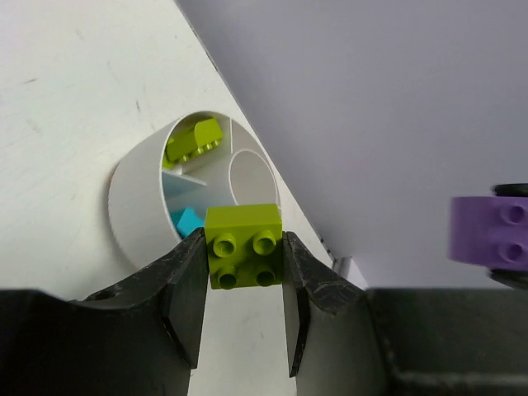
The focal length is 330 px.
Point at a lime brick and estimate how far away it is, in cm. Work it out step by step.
Pixel: (243, 246)
Endpoints: (241, 205), (246, 286)
Span in the image = sqrt((246 - 241)**2 + (286 - 205)**2) = 81 px
Physical span ~ 3.5 cm
Depth = focal length * physical span / span in the image = 330 * 3.5 / 81 = 14.3 cm
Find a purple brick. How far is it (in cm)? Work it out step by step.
Pixel: (493, 232)
Endpoints: (488, 196), (488, 267)
Span in the image = 267 - 196 = 71 px
Physical span ~ 3.1 cm
Depth = focal length * physical span / span in the image = 330 * 3.1 / 71 = 14.4 cm
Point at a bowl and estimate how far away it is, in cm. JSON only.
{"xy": [136, 194], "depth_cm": 23.5}
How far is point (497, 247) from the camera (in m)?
0.137
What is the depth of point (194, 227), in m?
0.238
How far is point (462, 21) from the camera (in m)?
0.381
